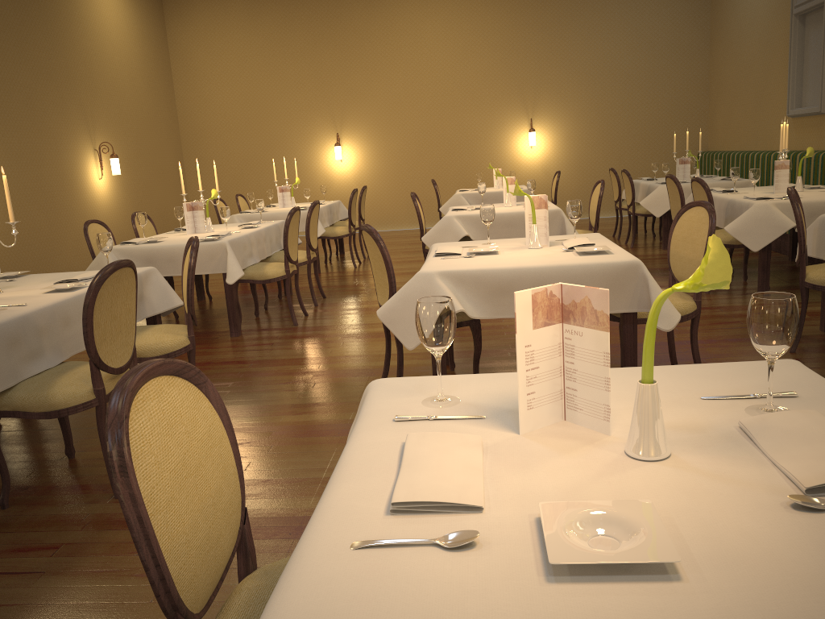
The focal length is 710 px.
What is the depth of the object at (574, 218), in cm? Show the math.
Edge pixels: (574, 199), (574, 237)
Real size ≈ 21.0 cm
Apparent size = 237 - 199 = 38 px
Depth = focal length · real size / apparent size = 710 · 21.0 / 38 = 392.4 cm
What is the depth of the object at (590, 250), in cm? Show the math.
Edge pixels: (574, 250), (609, 248)
Real size ≈ 17.2 cm
Apparent size = √((609 - 574)² + (250 - 248)²) = 35 px
Depth = focal length · real size / apparent size = 710 · 17.2 / 35 = 348.9 cm
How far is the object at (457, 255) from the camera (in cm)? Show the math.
Edge pixels: (437, 255), (473, 255)
Real size ≈ 18.8 cm
Apparent size = 473 - 437 = 36 px
Depth = focal length · real size / apparent size = 710 · 18.8 / 36 = 370.8 cm
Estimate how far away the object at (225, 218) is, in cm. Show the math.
Edge pixels: (219, 206), (227, 233)
Real size ≈ 23.5 cm
Apparent size = √((227 - 219)² + (233 - 206)²) = 28 px
Depth = focal length · real size / apparent size = 710 · 23.5 / 28 = 595.9 cm
